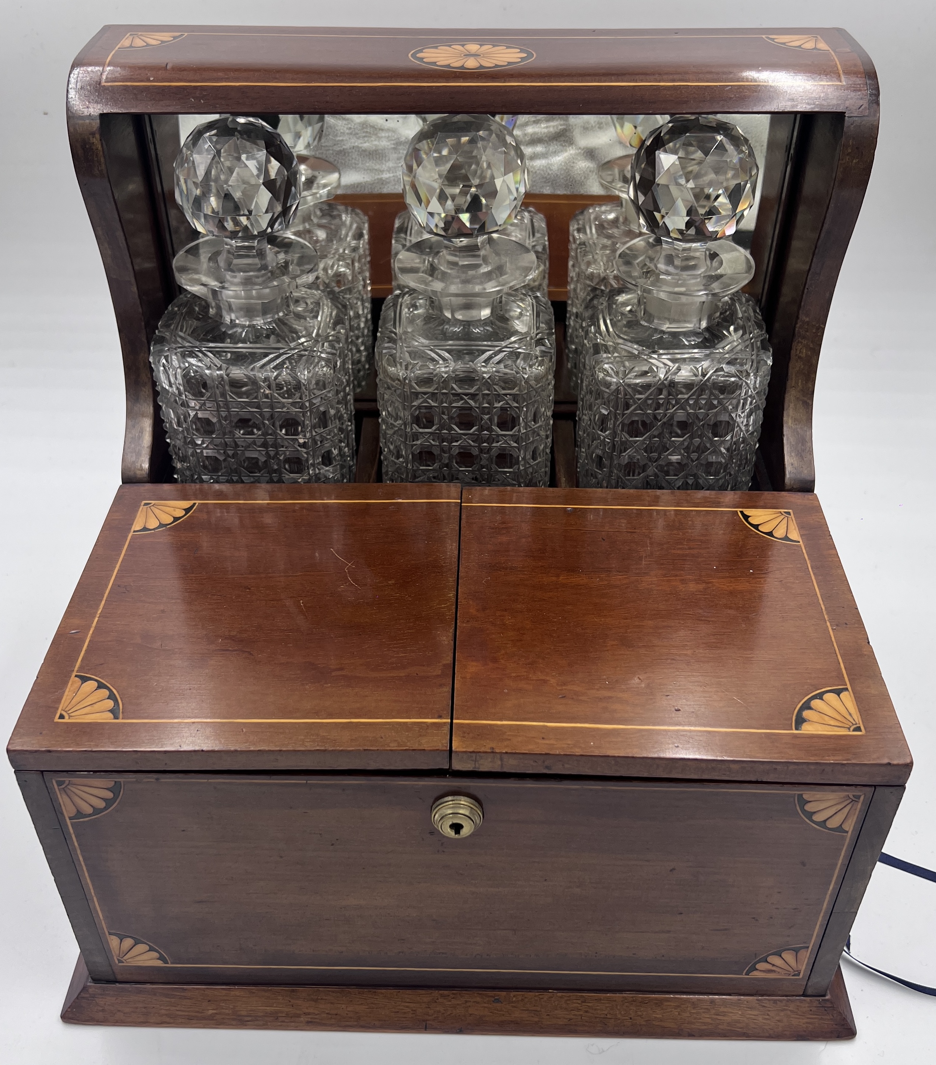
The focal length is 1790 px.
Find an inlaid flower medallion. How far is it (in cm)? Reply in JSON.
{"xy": [472, 56], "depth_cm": 78.8}
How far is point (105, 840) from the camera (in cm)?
76.5
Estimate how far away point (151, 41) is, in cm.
79.8
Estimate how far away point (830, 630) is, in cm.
77.6
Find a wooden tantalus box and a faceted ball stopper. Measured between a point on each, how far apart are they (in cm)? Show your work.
Wooden tantalus box: at (464, 630), depth ≈ 76.9 cm
Faceted ball stopper: at (693, 179), depth ≈ 78.2 cm
Difference in the image plane ≈ 22.0 cm
Depth difference = 78.2 − 76.9 = 1.3 cm
Total distance = √(difference in the image plane² + depth difference²) = √(22.0² + 1.3²) = 22.0 cm
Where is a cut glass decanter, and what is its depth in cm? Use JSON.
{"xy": [467, 319], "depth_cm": 82.9}
